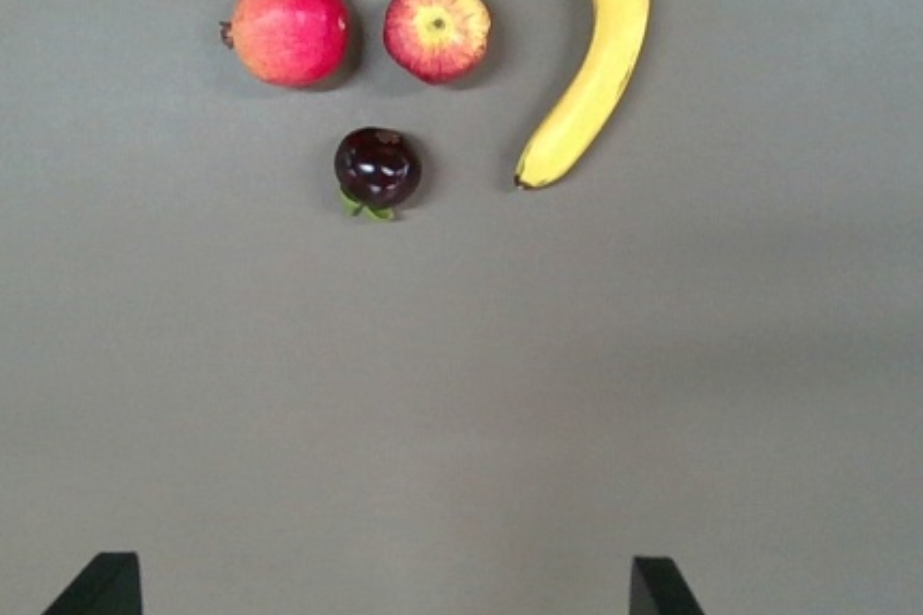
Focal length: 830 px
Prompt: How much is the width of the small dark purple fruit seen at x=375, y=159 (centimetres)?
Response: 5.8 centimetres

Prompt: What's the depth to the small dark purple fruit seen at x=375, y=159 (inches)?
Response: 22.4 inches

